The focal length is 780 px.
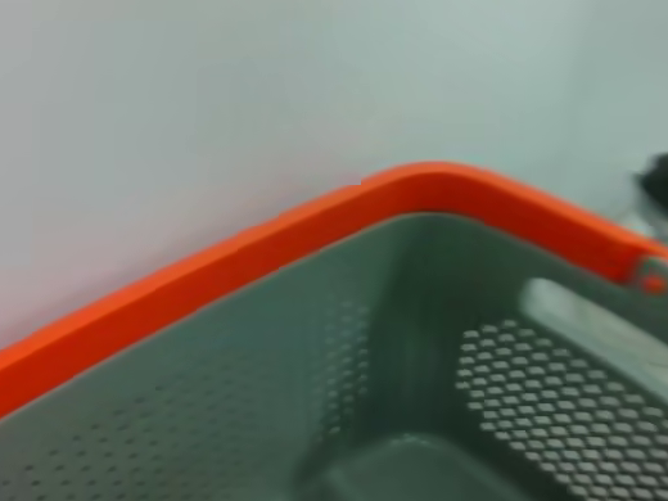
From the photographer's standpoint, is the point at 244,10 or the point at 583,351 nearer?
the point at 244,10

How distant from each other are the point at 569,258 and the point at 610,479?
0.120m

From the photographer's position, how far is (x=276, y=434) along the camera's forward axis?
418 millimetres

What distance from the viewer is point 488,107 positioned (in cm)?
44.7

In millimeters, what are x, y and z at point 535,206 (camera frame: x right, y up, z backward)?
(91, 20, -352)

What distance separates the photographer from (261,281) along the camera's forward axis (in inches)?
13.76

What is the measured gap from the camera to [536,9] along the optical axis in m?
0.433

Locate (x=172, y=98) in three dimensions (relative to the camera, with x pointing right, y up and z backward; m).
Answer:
(-0.062, 0.059, -0.305)

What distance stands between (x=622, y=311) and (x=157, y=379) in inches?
8.02

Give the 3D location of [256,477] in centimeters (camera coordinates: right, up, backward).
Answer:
(-4.2, -12.3, -42.7)

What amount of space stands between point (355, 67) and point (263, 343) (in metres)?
0.136

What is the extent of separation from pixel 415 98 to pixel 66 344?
0.207 meters

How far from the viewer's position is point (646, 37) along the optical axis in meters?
0.541

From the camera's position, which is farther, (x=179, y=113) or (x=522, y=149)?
(x=522, y=149)

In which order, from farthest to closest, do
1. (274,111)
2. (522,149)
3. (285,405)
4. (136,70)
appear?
(522,149)
(285,405)
(274,111)
(136,70)

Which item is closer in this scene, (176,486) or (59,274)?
(59,274)

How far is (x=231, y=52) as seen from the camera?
0.311 m

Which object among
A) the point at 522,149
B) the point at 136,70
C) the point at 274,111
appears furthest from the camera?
the point at 522,149

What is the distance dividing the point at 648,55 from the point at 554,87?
116 millimetres

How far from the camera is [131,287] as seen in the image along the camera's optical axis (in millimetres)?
314

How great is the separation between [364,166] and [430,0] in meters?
0.085

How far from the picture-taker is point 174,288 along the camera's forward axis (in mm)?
319

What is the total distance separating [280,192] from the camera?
370 millimetres
